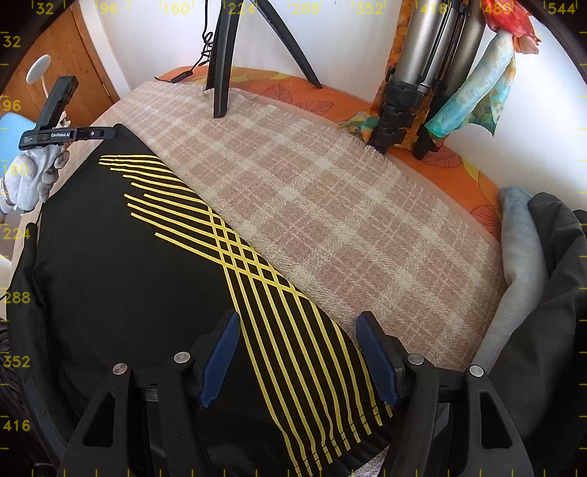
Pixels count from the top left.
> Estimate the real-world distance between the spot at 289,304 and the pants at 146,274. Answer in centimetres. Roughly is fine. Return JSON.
{"value_cm": 11}
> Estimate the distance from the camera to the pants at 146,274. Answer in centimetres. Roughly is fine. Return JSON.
{"value_cm": 14}
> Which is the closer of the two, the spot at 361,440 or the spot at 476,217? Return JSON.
{"value": "spot at 361,440"}
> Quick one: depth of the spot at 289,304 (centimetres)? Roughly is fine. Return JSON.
{"value_cm": 13}
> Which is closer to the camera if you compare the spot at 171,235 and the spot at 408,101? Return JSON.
{"value": "spot at 408,101"}
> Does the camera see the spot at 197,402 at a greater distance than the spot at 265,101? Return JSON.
{"value": false}
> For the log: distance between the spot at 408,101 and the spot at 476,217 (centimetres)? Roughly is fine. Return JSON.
{"value_cm": 11}
